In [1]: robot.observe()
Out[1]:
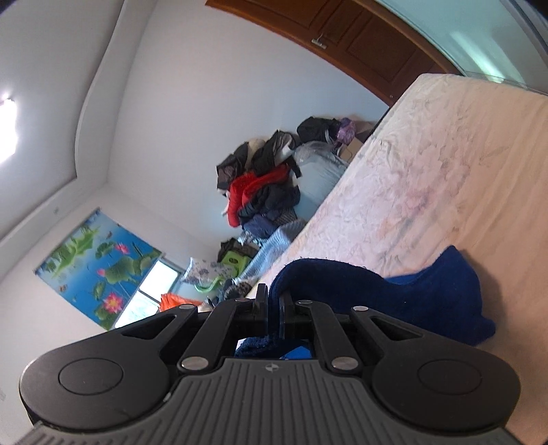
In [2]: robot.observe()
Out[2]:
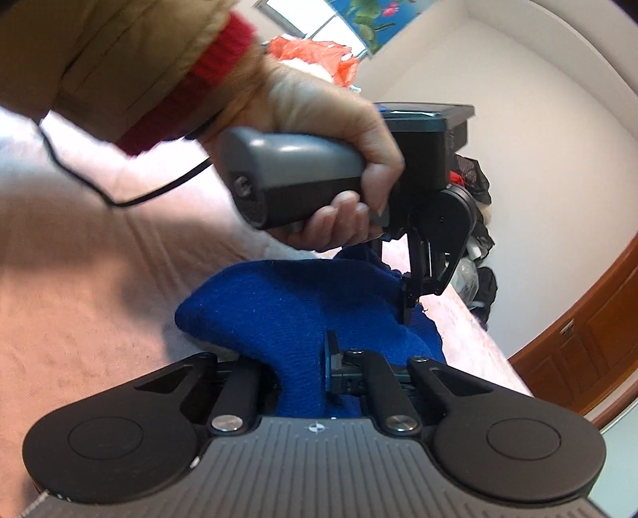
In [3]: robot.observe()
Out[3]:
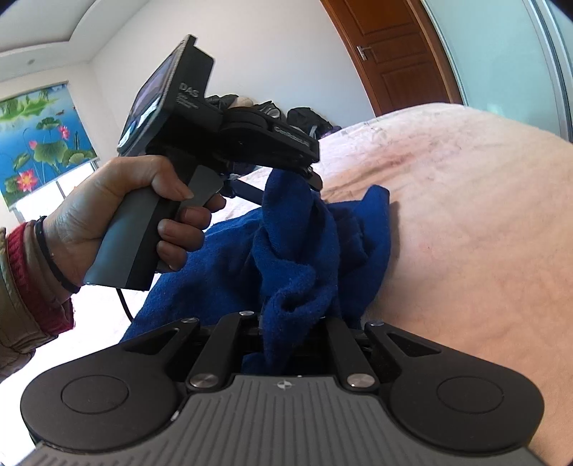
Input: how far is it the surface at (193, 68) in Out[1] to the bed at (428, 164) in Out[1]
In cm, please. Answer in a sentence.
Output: That's roughly 245 centimetres.
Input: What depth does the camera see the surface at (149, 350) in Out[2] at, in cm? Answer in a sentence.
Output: The depth is 13 centimetres.
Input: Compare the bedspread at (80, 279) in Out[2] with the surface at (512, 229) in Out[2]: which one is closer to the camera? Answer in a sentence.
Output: The bedspread at (80, 279) in Out[2] is the nearer one.
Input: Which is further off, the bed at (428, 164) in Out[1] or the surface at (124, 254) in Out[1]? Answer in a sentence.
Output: The surface at (124, 254) in Out[1] is further away.
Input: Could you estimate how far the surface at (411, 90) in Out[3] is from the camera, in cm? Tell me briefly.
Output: Roughly 183 centimetres.
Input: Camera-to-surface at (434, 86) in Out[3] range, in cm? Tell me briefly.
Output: Approximately 176 centimetres.
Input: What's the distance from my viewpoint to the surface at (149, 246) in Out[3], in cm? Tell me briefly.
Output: 17 centimetres or so.
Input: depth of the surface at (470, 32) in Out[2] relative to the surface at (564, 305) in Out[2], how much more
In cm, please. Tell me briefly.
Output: Something like 37 centimetres.
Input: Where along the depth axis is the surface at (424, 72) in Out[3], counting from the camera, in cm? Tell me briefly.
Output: Looks like 172 centimetres.
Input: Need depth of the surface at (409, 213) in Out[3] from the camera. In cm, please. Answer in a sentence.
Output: It's about 21 centimetres away.
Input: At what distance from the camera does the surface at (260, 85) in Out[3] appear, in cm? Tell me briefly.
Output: Approximately 208 centimetres.
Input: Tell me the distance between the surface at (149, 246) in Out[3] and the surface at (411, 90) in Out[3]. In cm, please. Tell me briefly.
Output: Just about 240 centimetres.
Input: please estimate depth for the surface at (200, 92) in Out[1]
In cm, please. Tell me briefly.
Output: Around 218 centimetres.
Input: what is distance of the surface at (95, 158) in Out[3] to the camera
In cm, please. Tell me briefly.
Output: Somewhere near 225 centimetres.
